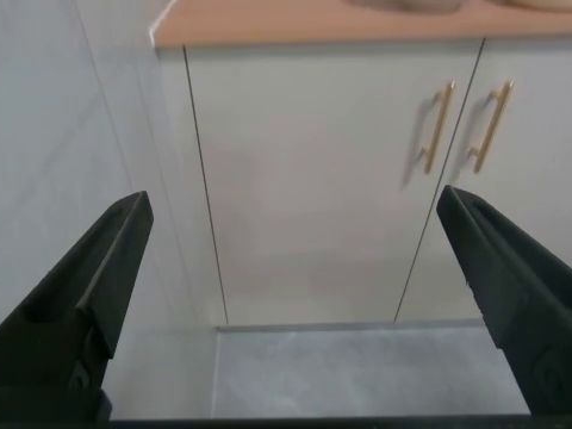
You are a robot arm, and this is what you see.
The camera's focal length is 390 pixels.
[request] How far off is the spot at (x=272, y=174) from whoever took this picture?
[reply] 61.7 cm
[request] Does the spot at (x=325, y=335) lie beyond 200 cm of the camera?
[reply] No
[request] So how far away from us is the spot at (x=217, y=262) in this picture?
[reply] 74.2 cm
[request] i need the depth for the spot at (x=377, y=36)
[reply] 48.0 cm
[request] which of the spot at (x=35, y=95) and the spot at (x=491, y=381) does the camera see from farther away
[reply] The spot at (x=491, y=381)
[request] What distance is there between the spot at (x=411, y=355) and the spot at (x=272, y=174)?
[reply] 63.4 cm
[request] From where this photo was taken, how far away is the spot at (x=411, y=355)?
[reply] 96.6 cm
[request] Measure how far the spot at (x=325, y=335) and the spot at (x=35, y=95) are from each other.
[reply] 90.8 cm
